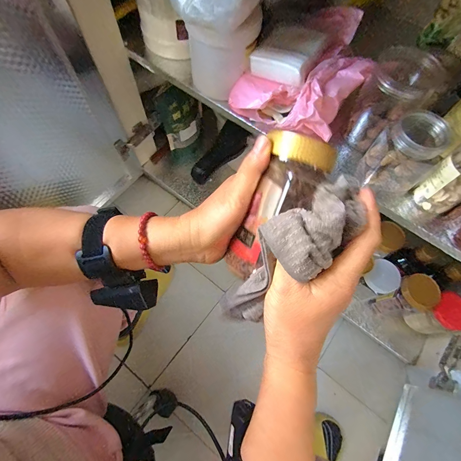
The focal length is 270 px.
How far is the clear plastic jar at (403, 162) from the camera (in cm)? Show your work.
Edges: (440, 117), (370, 187)
True size ≈ 14.2 cm
Size in the image = sqrt((440 - 370)^2 + (187 - 117)^2) = 99 px
Distance from the camera = focal length * true size / size in the image = 270 * 14.2 / 99 = 38.7 cm
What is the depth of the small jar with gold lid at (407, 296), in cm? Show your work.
Edges: (368, 301), (441, 295)
True size ≈ 15.8 cm
Size in the image = sqrt((441 - 368)^2 + (301 - 295)^2) = 73 px
Distance from the camera = focal length * true size / size in the image = 270 * 15.8 / 73 = 58.4 cm
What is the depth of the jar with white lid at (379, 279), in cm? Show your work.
Edges: (370, 270), (398, 288)
True size ≈ 7.6 cm
Size in the image = sqrt((398 - 370)^2 + (288 - 270)^2) = 33 px
Distance from the camera = focal length * true size / size in the image = 270 * 7.6 / 33 = 62.2 cm
